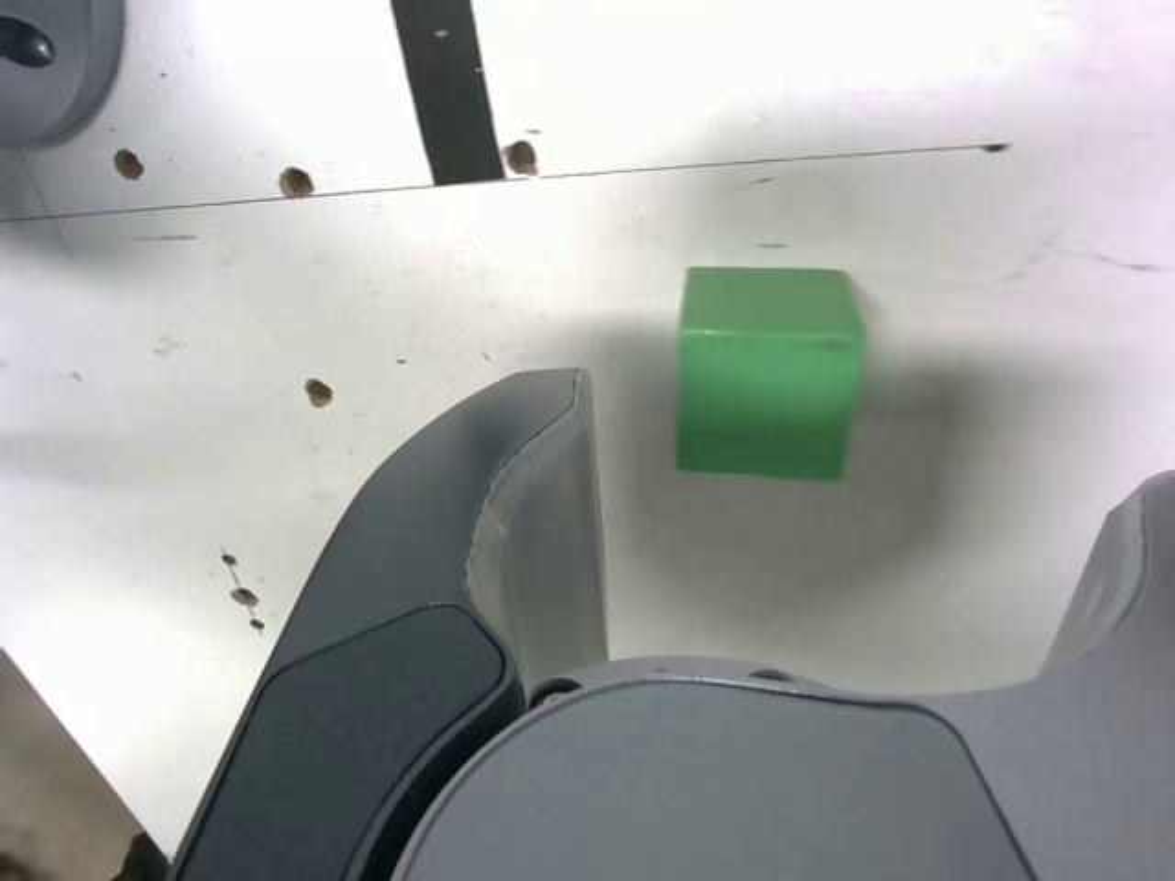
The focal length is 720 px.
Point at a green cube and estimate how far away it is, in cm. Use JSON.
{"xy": [770, 373], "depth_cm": 15.7}
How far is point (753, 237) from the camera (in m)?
0.181
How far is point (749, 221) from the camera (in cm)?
17.9
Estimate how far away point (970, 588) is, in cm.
22.8
